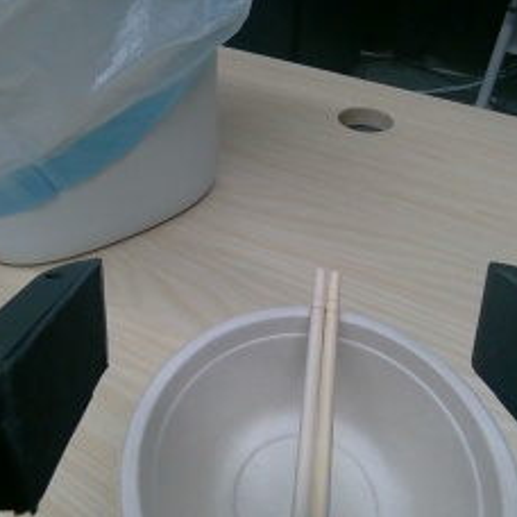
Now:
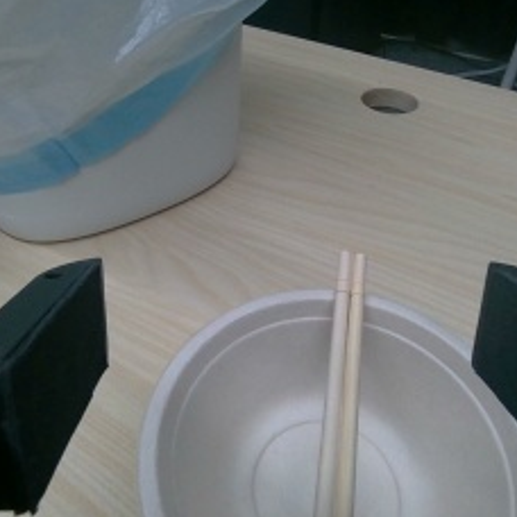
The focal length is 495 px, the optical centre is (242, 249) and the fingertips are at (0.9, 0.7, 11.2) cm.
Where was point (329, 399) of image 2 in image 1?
[305, 412]
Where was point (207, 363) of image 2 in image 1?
[188, 380]
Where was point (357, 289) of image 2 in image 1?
[332, 305]
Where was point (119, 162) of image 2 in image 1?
[97, 185]
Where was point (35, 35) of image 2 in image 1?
[12, 67]
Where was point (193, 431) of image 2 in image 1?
[175, 448]
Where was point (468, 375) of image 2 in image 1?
[441, 387]
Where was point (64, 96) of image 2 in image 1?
[42, 124]
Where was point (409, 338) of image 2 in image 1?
[383, 353]
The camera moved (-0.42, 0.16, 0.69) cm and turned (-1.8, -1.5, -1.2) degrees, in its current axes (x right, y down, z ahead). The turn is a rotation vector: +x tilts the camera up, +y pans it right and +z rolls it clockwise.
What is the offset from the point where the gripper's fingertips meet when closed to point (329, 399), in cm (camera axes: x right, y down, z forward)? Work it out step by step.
In image 1: (305, 412)
Lens distortion: small
Without the rotation = (305, 412) rotated by (1.8, 1.5, 1.2) degrees = (314, 397)
Disparity in x = 314 - 329 = -15 px
Pixels from centre = 314 - 242 = 72 px
Depth = (focal length * move right - pixels from centre * move ahead) / disparity = (495 * (-0.42) - 72 * 0.69) / (-15) = (-207.9 - 49.68) / (-15) = -257.58 / (-15) = 17.2 cm
Right of the camera = (x - centre x) * depth / focal length = (329 - 242) * 17.2 / 495 = 3.0 cm
Down from the camera = (y - centre y) * depth / focal length = (399 - 249) * 17.2 / 495 = 5.2 cm
From the fingertips = (right, down, depth) - fingertips = (3.0, 5.2, 17.2) - (0.9, 0.7, 11.2) = (2.1, 4.5, 6.0) cm
Between the fingers? no
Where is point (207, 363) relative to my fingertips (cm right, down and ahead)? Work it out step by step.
In image 1: (188, 380)
Lens distortion: small
Without the rotation = (188, 380) rotated by (1.8, 1.5, 1.2) degrees = (199, 362)
Disparity in x = 199 - 207 = -8 px, too small to triangulate
Estimated depth: about 19.1 cm
Right of the camera = (x - centre x) * depth / focal length = (207 - 242) * 19.1 / 495 = -1.4 cm
Down from the camera = (y - centre y) * depth / focal length = (363 - 249) * 19.1 / 495 = 4.4 cm
From the fingertips = (right, down, depth) - fingertips = (-1.4, 4.4, 19.1) - (0.9, 0.7, 11.2) = (-2.3, 3.7, 7.9) cm
Between the fingers? no
